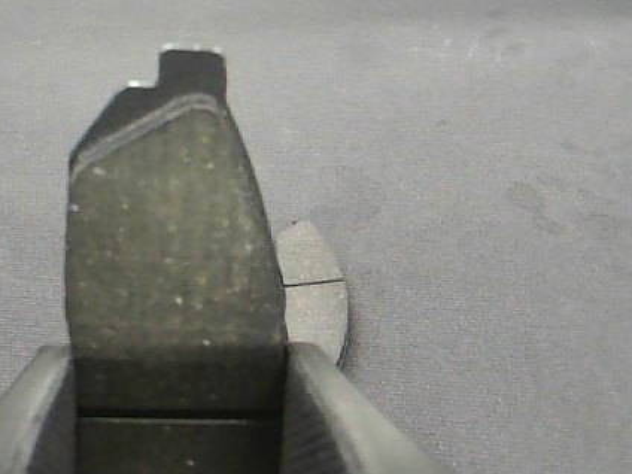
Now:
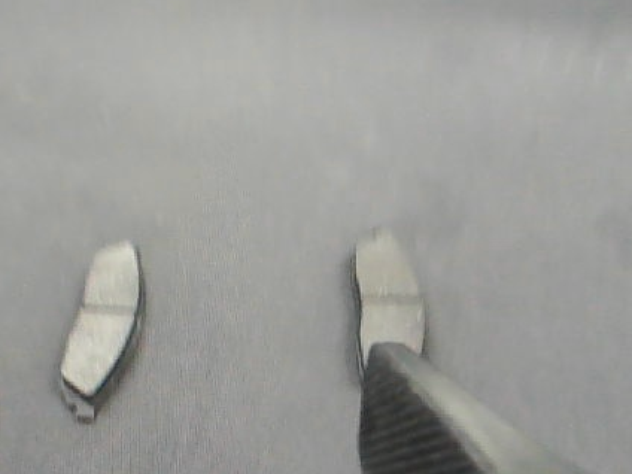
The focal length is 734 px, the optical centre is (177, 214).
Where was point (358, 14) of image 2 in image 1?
[266, 22]
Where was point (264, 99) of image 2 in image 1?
hidden
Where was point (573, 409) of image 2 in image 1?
[501, 373]
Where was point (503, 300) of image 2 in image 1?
[424, 275]
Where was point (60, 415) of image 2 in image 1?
out of view
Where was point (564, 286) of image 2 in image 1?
[482, 257]
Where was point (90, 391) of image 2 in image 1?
hidden
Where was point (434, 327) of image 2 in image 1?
[360, 307]
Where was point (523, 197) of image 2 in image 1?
[437, 177]
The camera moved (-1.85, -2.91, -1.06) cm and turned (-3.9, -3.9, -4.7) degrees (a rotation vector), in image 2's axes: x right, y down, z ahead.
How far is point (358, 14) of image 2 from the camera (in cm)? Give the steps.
Match in image 1: (266, 22)
Lens distortion: small
Without the rotation = (266, 22) rotated by (3.9, 3.9, 4.7) degrees = (338, -25)
Parallax in y = -25 - 14 = -39 px
Pixels from centre = -25 - 214 = -239 px
Depth = (focal length · move down - pixels from centre · move ahead) / parallax = (734 · (-2.91) - (-239) · (-1.06)) / (-39) = (-2135.94 - 253.34) / (-39) = -2389.28 / (-39) = 61.3 cm
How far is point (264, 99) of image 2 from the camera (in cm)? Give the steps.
Match in image 1: hidden, so can't triangulate
Estimated depth ≈ 55.7 cm
